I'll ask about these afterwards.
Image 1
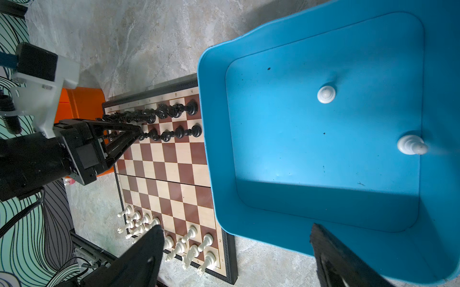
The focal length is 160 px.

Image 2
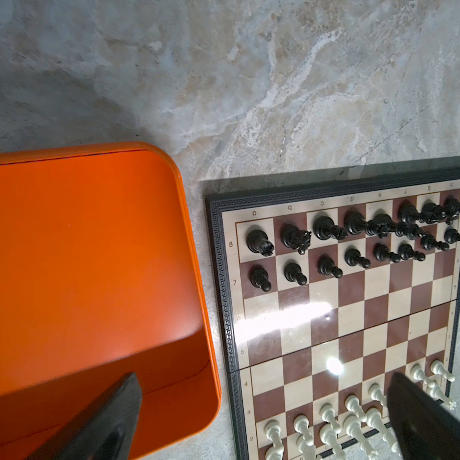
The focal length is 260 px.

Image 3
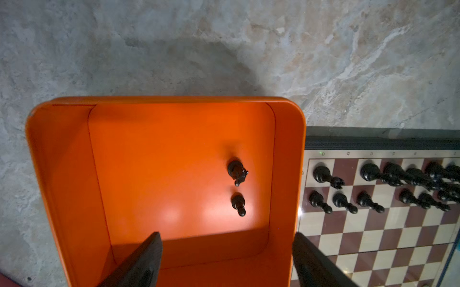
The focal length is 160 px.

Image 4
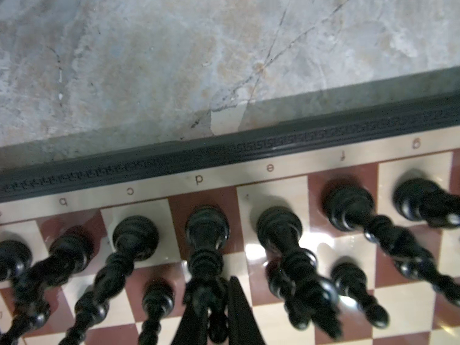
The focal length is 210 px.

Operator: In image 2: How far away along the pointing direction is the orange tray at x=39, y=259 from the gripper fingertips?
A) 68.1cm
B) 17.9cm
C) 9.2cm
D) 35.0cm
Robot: C) 9.2cm
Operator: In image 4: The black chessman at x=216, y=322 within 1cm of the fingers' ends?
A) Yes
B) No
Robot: B) No
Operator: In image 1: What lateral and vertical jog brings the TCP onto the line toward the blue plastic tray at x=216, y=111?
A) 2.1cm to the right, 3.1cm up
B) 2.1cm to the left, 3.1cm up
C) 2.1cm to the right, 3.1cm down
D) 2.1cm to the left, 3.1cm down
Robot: B) 2.1cm to the left, 3.1cm up
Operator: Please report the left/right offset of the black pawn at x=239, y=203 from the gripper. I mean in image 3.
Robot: 1.5cm to the right
